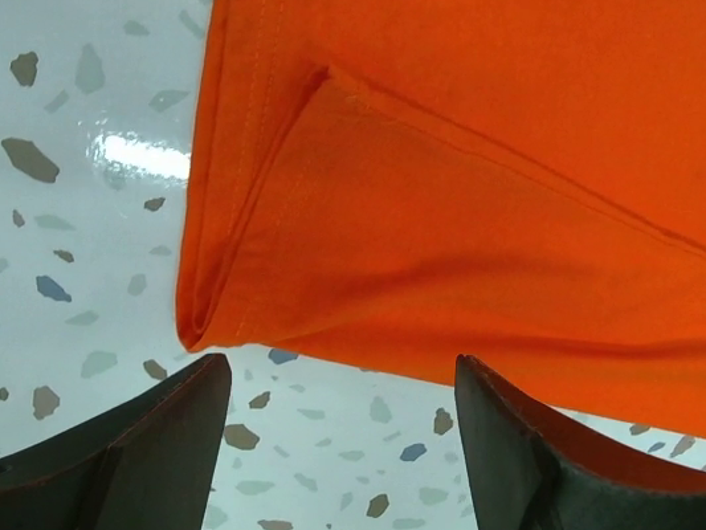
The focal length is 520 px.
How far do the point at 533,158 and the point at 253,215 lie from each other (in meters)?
0.122

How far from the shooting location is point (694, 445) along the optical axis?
0.314 m

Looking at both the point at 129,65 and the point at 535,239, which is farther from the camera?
the point at 535,239

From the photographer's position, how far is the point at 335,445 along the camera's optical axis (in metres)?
0.280

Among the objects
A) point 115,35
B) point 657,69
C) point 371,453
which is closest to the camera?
point 115,35

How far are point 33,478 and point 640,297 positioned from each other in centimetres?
26.0

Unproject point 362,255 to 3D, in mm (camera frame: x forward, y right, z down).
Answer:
(225, 4, -4)

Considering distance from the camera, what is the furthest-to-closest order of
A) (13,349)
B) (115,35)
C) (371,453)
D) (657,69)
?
(371,453), (13,349), (657,69), (115,35)

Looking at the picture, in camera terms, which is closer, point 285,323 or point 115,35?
point 115,35

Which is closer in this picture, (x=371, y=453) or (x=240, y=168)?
(x=240, y=168)

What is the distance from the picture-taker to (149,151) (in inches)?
8.05

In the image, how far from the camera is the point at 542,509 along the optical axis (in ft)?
0.246

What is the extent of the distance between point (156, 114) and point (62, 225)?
6.2cm

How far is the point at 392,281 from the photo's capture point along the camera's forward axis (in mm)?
232

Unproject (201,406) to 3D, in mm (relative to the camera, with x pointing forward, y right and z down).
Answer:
(121, -35, 33)

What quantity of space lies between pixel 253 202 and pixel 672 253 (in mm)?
197

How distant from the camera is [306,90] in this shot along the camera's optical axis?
0.199 m

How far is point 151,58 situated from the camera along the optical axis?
0.191 meters

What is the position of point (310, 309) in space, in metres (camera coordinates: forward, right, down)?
(0.232, -0.019, 0.020)

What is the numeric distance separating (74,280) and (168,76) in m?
0.097

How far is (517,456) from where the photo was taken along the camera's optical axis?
0.086m

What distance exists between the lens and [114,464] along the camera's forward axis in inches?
3.09

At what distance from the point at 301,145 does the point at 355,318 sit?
0.081m
